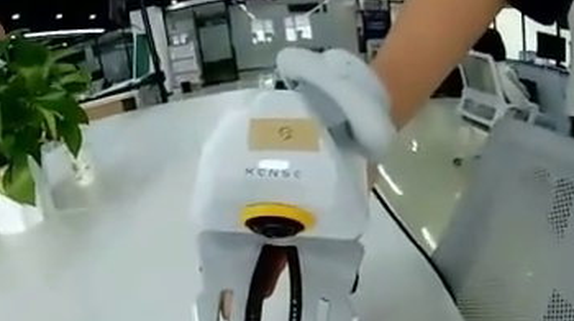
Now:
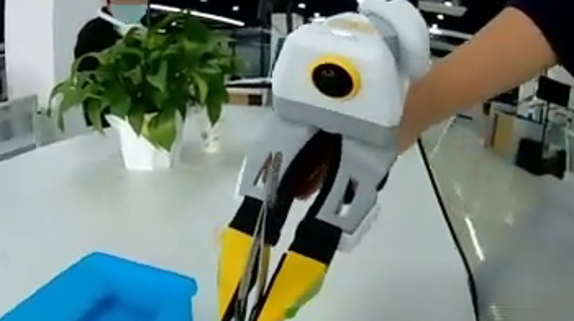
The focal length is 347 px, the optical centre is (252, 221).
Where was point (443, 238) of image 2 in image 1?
[381, 217]
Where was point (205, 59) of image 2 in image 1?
[49, 83]
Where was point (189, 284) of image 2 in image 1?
out of view
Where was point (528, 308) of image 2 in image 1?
[524, 291]
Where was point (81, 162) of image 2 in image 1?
out of view
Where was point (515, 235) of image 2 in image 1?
[480, 201]
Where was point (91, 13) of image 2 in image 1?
out of view
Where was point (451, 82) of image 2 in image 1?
moved
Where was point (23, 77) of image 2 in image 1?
out of view
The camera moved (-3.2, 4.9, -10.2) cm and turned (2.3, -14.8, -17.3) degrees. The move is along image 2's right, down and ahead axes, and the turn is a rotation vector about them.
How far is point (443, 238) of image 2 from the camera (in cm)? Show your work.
In image 1: (381, 217)
Lens distortion: too large to triangulate
Depth ~ 46.0 cm
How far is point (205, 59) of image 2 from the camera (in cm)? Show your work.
In image 1: (49, 83)
Lens distortion: too large to triangulate
Depth ~ 62.4 cm
